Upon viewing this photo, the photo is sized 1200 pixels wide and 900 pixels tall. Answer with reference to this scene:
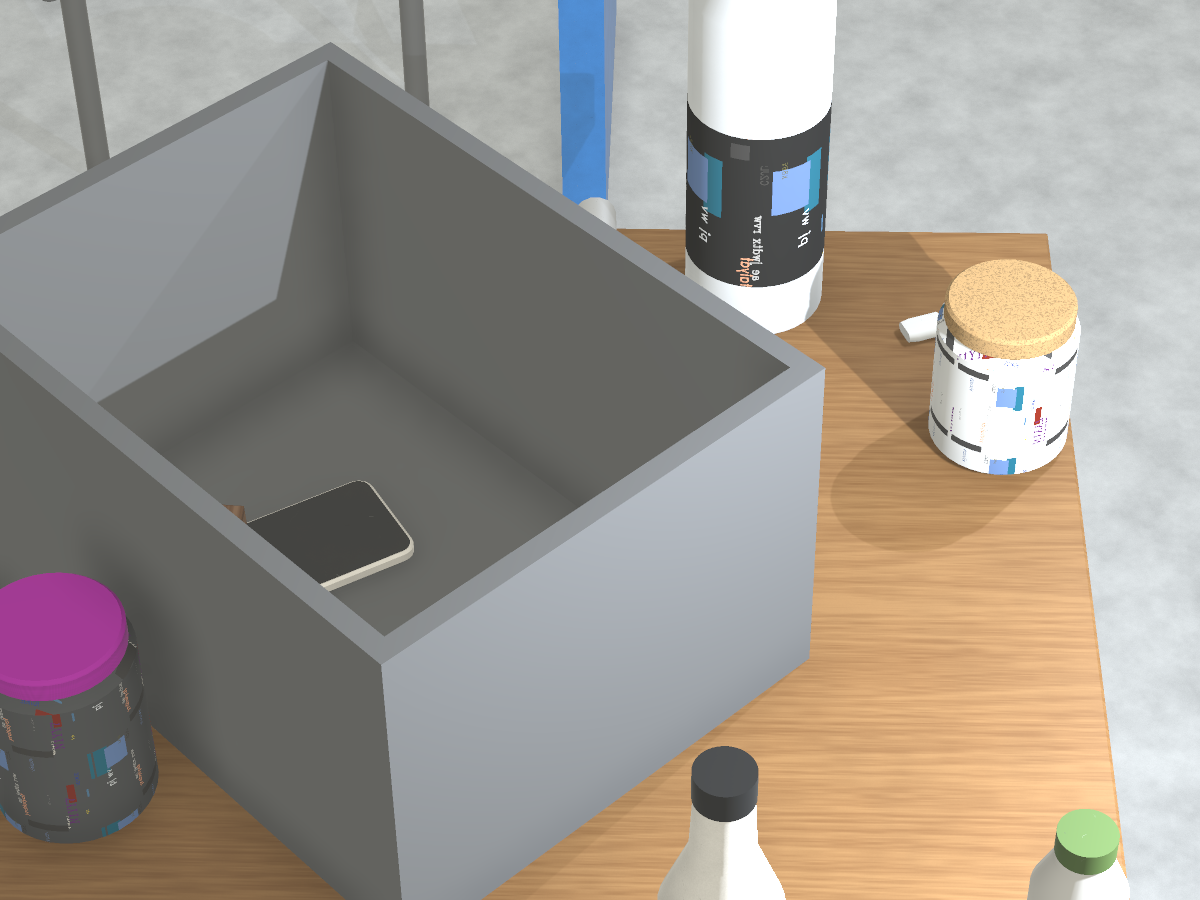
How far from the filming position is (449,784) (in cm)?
149.4

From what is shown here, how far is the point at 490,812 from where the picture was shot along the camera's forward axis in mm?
1535

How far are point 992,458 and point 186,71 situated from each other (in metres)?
2.033

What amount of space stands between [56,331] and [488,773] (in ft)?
1.279

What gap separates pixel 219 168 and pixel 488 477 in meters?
0.246

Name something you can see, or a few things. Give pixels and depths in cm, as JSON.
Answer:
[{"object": "jar", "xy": [71, 711], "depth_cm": 152.9}]

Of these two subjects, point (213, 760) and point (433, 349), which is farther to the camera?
point (433, 349)

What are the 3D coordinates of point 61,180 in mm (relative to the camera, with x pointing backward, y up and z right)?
(-3473, 312, -624)

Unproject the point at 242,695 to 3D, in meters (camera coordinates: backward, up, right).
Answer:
(-1.543, -0.126, -0.184)

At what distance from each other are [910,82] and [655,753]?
208.7cm

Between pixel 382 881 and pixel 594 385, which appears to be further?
pixel 594 385

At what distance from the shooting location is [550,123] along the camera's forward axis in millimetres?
3543

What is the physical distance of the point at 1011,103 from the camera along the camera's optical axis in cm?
356.2

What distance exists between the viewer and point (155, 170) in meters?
1.693

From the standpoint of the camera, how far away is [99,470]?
5.051ft

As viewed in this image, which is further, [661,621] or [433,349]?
[433,349]

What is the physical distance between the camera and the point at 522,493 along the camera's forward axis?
1.793m

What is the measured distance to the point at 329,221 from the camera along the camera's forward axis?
1.821 metres
